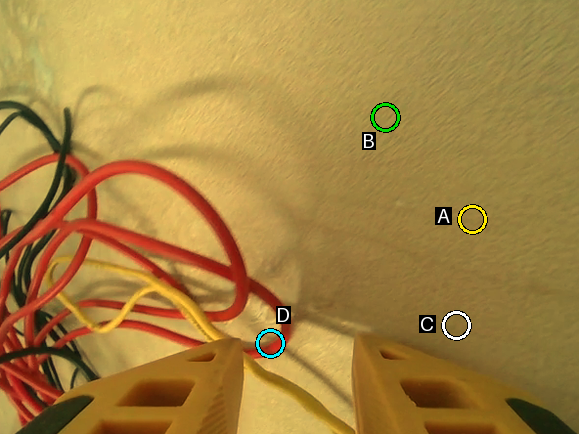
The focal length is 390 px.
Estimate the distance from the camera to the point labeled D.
0.116 meters.

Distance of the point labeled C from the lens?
0.081 meters.

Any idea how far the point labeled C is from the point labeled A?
0.024 meters.

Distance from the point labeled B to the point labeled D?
0.075 meters.

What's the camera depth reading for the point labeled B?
0.076 meters.

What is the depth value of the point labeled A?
0.073 meters.

